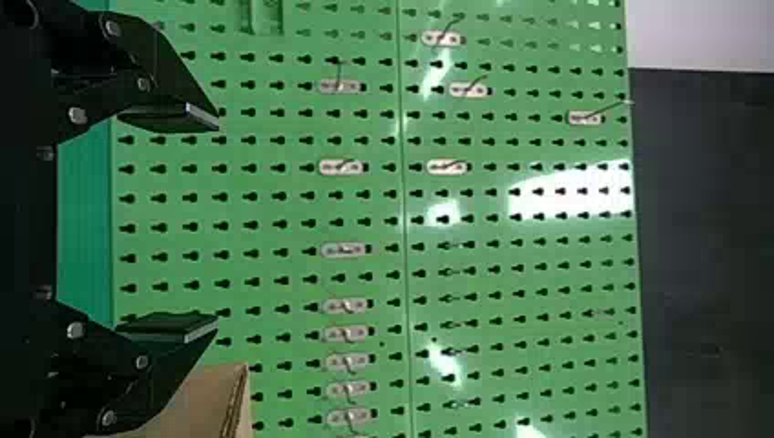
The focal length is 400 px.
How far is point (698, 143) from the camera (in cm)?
183.7
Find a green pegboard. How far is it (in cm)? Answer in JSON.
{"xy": [493, 278], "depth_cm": 84.4}
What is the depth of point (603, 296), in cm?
88.6
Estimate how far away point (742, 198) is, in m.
1.898
